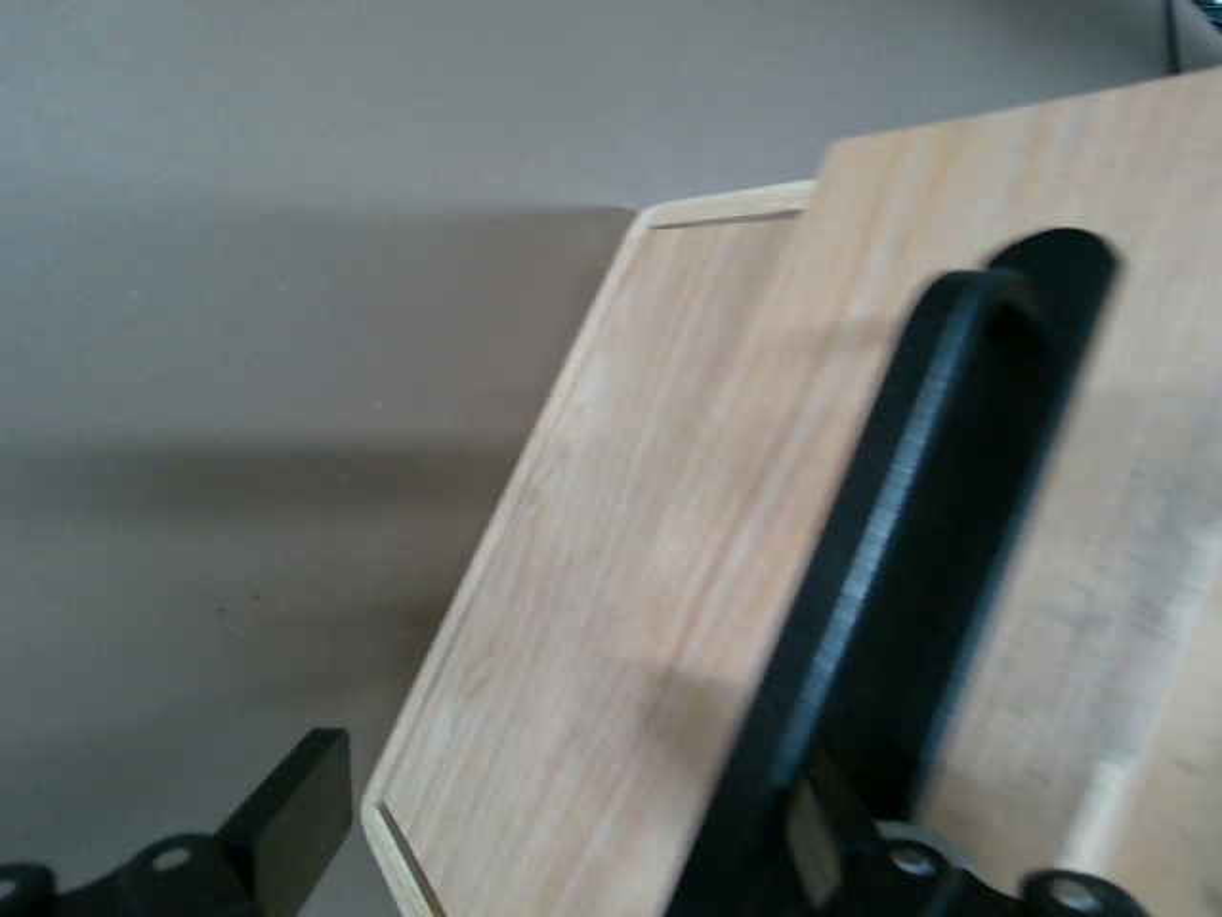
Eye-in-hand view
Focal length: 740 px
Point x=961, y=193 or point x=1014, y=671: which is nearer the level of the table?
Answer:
point x=961, y=193
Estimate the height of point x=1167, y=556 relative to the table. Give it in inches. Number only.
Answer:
11.3
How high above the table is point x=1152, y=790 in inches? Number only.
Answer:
11.6
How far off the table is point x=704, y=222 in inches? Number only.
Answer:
2.9
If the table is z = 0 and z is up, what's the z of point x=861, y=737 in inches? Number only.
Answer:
10.1
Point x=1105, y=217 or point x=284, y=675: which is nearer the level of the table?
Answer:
point x=284, y=675
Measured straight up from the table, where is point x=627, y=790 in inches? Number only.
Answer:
7.1
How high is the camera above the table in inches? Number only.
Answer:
12.9
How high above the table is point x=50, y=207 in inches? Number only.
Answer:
0.0
